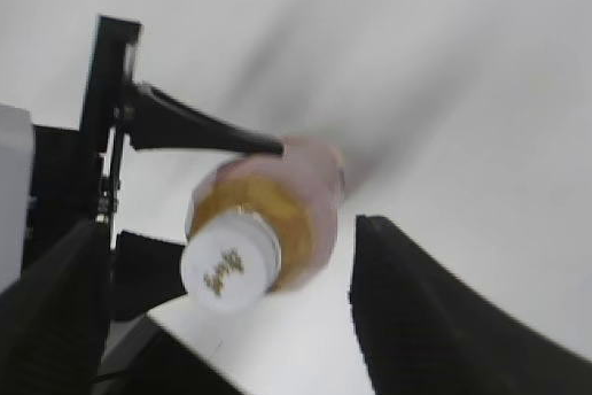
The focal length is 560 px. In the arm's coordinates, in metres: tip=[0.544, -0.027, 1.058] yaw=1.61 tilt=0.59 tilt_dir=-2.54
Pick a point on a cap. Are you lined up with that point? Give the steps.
Cap: at (230, 260)
Spot straight below the gripper: (321, 220)
Offset right in the picture ≈ -0.021 m
Offset up in the picture ≈ -0.009 m
Picture right, in the arm's axes = (cos(yaw), sin(yaw)) = (cos(1.61), sin(1.61)) = (-0.039, 0.999)
Picture up, in the arm's axes = (-sin(yaw), cos(yaw)) = (-0.999, -0.039)
Move = offset right × picture right + offset up × picture up = -0.021 × (-0.039, 0.999) + (-0.009) × (-0.999, -0.039) = (0.010, -0.021) m
Goal = tip + move = (0.544, -0.027) + (0.010, -0.021) = (0.554, -0.048) m
Length of the move = √(0.010² + (-0.021)²) = 0.023 m
Lined up (within 0.02 m)? 0.023 ≥ 0.02, so no
